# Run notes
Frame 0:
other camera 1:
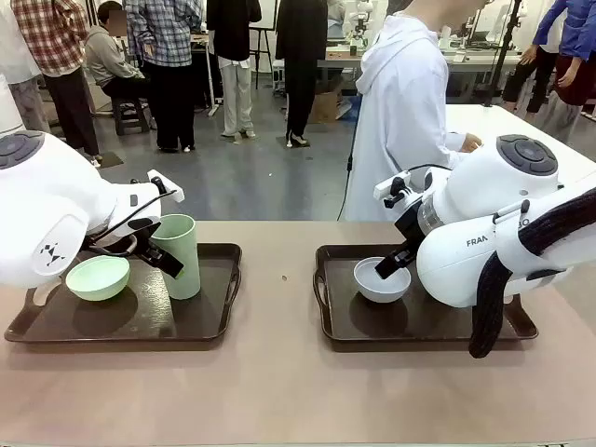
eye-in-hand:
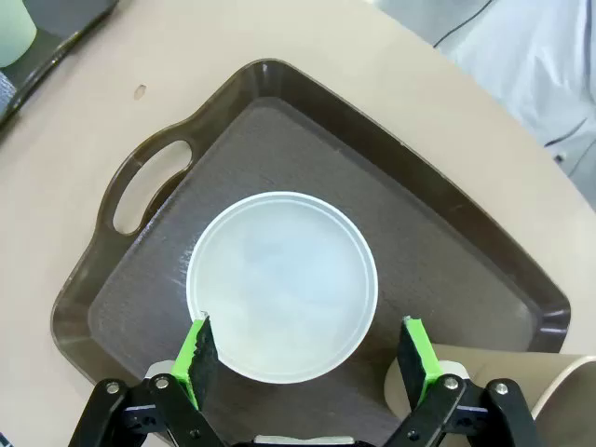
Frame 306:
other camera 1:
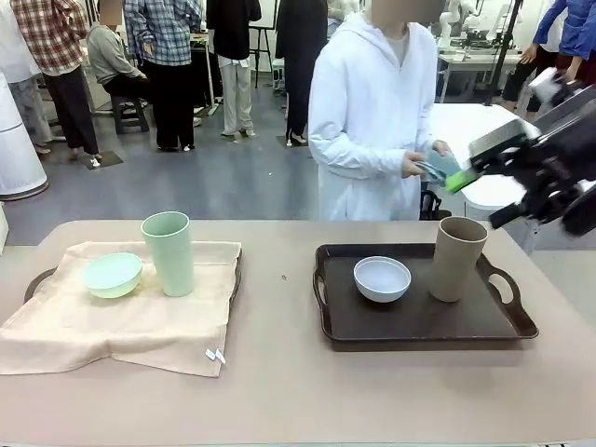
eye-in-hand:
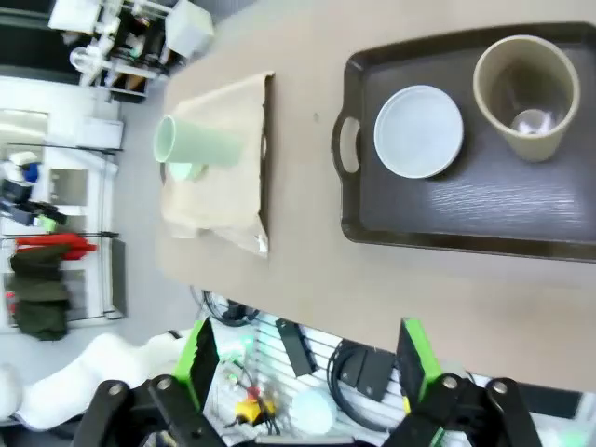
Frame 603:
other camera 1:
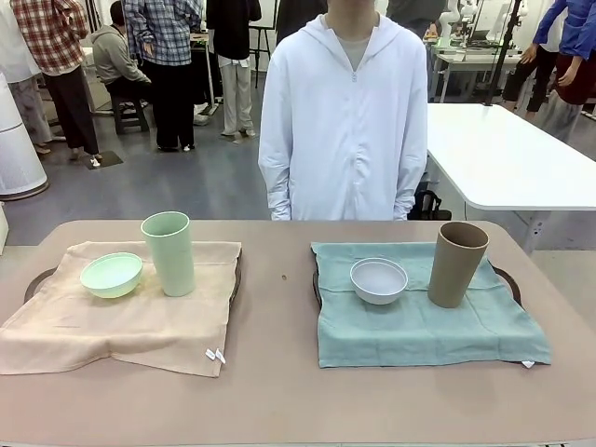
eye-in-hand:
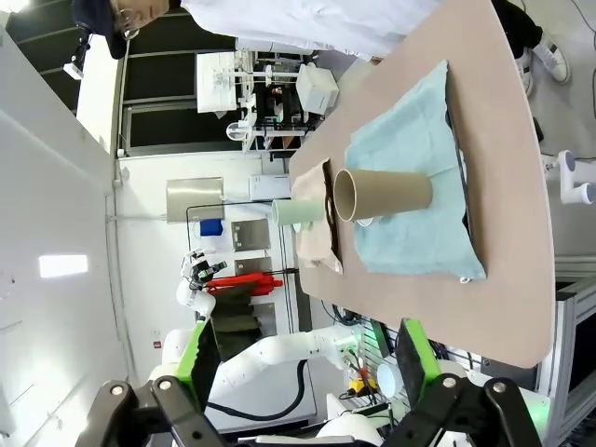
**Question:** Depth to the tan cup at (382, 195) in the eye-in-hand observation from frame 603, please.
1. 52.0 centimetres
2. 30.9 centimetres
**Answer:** 1

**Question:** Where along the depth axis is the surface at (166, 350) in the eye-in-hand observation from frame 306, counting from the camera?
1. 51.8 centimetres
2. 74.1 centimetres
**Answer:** 2

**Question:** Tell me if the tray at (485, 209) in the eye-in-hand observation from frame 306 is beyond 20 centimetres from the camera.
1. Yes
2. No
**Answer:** 1

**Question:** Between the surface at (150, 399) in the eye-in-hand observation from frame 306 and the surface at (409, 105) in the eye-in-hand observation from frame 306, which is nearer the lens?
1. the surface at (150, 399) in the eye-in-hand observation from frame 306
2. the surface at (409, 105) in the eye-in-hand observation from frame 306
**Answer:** 1

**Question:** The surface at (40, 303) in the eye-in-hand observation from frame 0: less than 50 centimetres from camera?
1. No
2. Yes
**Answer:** 2

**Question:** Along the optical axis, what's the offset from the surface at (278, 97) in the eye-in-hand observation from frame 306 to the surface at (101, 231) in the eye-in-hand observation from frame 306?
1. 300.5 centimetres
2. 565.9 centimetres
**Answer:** 1

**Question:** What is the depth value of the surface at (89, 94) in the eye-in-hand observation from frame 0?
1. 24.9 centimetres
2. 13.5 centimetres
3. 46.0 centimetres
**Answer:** 1

